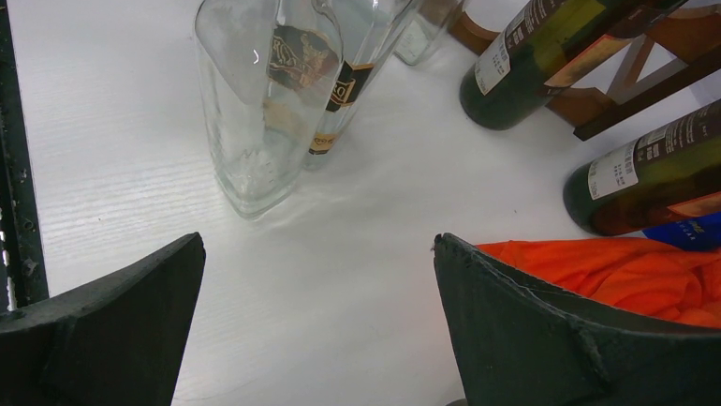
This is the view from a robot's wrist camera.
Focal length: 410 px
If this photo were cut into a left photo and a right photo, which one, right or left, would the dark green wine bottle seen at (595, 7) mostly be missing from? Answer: left
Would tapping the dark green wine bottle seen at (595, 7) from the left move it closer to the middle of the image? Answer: no
